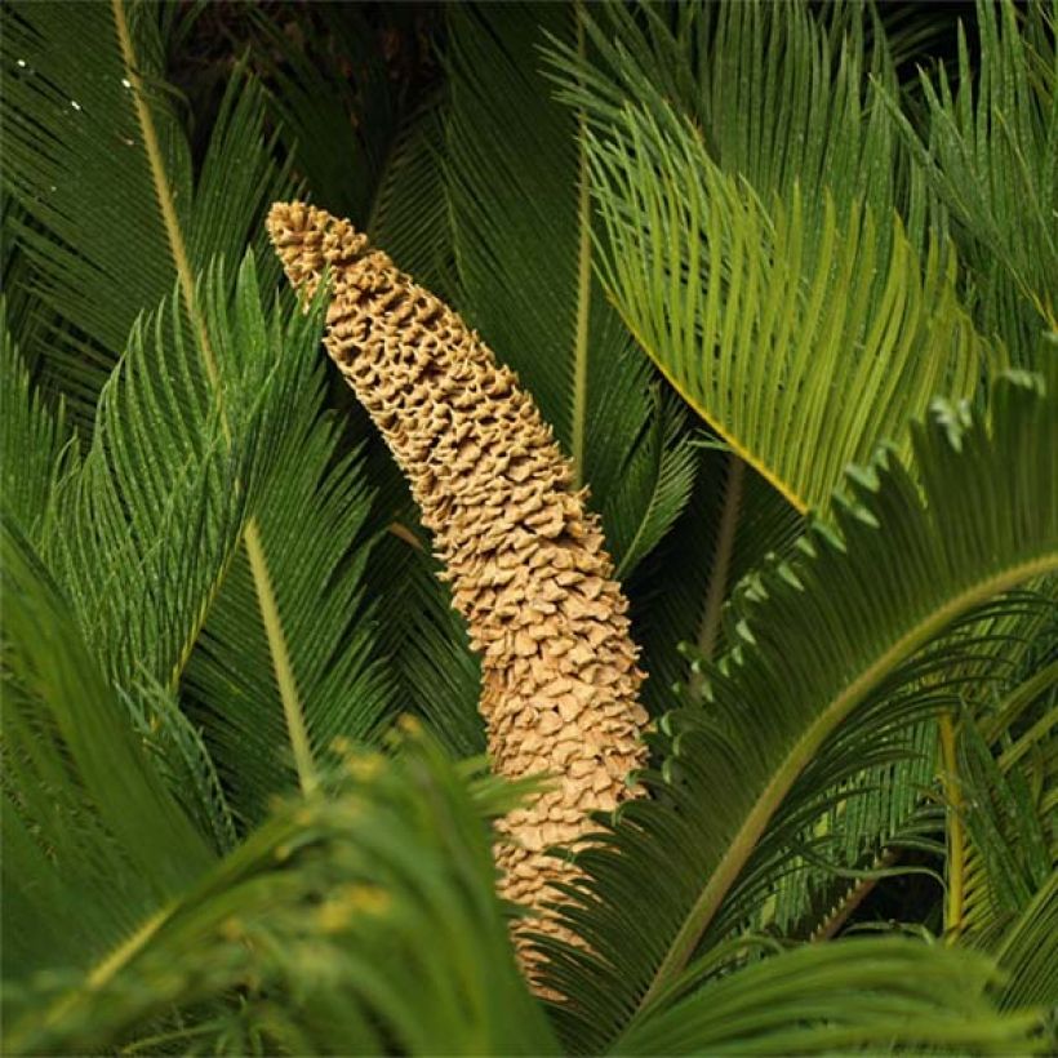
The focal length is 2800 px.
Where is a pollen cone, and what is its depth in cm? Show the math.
Position in the image: (490, 543)
Endpoints: (325, 213), (558, 930)
Span in the image = sqrt((558 - 325)^2 + (930 - 213)^2) = 754 px
Real span ≈ 46.3 cm
Depth = focal length * real span / span in the image = 2800 * 46.3 / 754 = 171.9 cm
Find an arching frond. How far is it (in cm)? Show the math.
Position in the image: (172, 476)
Endpoints: (106, 670), (249, 259)
Span in the image = sqrt((249 - 106)^2 + (670 - 259)^2) = 435 px
Real span ≈ 25.2 cm
Depth = focal length * real span / span in the image = 2800 * 25.2 / 435 = 162.2 cm
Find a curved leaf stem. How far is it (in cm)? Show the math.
Position in the image: (954, 828)
Endpoints: (948, 712), (956, 939)
Span in the image = sqrt((956 - 948)^2 + (939 - 712)^2) = 227 px
Real span ≈ 13.1 cm
Depth = focal length * real span / span in the image = 2800 * 13.1 / 227 = 161.6 cm
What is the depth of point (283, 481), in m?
1.843
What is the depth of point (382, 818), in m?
1.159
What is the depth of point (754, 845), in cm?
146.8
